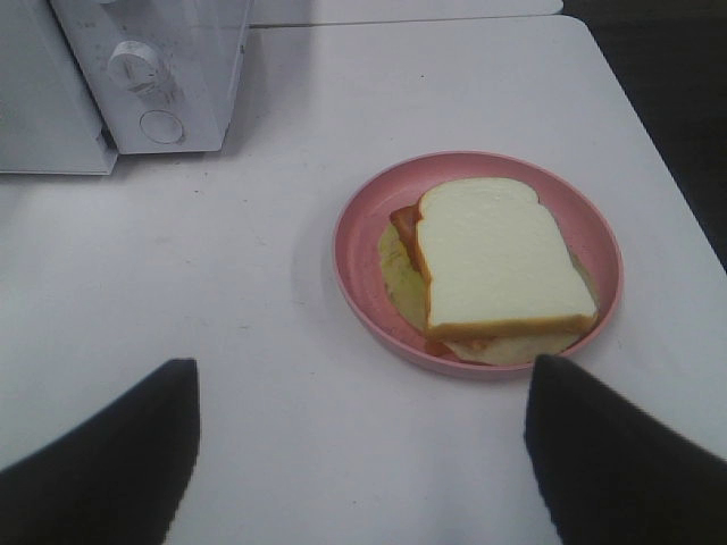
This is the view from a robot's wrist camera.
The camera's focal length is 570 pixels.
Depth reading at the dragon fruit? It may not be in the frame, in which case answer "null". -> null
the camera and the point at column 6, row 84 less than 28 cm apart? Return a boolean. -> False
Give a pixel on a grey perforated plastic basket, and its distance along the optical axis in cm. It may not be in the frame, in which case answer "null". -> null
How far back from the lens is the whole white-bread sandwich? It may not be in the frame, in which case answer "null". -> Approximately 38.5 cm
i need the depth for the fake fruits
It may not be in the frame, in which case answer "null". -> null
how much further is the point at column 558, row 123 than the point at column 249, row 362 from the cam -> Approximately 16.6 cm
